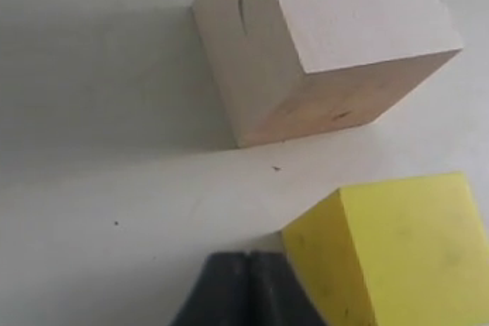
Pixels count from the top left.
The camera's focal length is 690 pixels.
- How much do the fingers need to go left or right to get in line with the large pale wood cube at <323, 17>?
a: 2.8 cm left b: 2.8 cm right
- b: 2.8 cm right
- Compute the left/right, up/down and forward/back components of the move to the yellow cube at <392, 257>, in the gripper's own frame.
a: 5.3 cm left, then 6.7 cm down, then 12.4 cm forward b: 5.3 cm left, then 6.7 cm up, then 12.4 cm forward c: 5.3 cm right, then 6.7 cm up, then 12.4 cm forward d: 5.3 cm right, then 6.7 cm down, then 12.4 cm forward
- d: 5.3 cm right, then 6.7 cm down, then 12.4 cm forward
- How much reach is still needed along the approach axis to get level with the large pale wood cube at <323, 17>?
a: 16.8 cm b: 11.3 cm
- a: 16.8 cm
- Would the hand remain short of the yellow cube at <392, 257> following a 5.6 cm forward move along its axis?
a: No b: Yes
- b: Yes
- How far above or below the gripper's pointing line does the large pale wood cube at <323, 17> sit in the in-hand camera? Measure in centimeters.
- 1.4 cm up
